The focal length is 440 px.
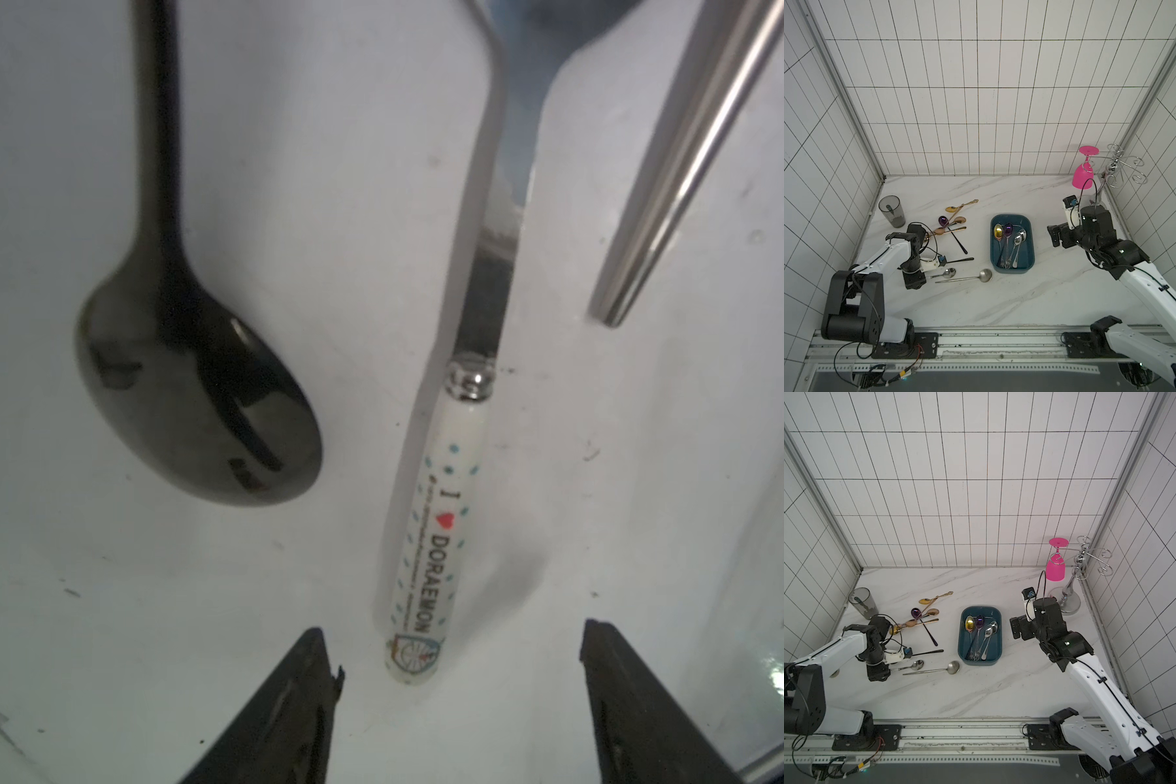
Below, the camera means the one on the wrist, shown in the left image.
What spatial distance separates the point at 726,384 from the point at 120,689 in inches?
6.86

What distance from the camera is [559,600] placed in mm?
109

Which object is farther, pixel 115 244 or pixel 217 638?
pixel 217 638

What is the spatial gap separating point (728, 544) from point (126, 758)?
0.198 meters

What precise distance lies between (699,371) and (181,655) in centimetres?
14.4

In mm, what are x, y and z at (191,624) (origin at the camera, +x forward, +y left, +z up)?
(121, 50, -56)

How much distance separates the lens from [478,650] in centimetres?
12.1

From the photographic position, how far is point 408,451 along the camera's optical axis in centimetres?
8.8

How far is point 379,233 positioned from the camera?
68 mm

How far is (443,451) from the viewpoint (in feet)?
0.264

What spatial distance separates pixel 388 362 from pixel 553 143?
41 mm

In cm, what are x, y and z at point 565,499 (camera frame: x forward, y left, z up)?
(9.2, -3.8, -2.2)

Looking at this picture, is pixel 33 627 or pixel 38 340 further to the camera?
pixel 33 627

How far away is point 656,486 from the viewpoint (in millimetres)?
88

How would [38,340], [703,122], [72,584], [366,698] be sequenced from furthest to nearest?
[366,698] → [72,584] → [38,340] → [703,122]

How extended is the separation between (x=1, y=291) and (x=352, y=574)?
0.082 metres

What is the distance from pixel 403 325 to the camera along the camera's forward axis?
75mm

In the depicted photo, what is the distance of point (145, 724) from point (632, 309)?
0.178m

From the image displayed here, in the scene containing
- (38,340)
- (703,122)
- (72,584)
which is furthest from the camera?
(72,584)

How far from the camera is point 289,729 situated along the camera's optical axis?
0.244 ft

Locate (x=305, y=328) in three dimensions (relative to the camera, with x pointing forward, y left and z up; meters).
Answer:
(0.077, 0.014, 0.010)

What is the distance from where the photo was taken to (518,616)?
0.113m

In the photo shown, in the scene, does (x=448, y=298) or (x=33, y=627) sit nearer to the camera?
(x=448, y=298)
